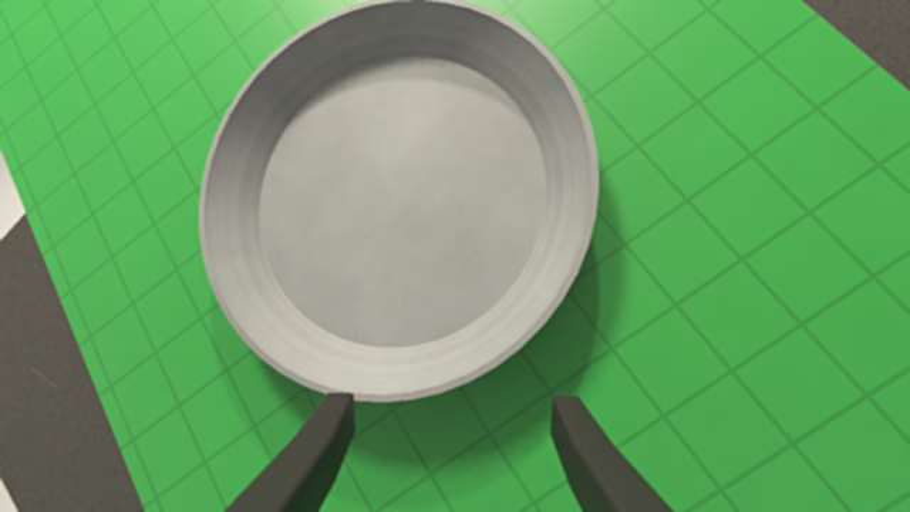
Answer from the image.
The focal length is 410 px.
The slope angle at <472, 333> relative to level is 42 deg.
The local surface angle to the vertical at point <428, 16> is 44 deg.
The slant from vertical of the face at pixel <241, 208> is 47 deg.
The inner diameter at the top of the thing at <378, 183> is 7 inches.
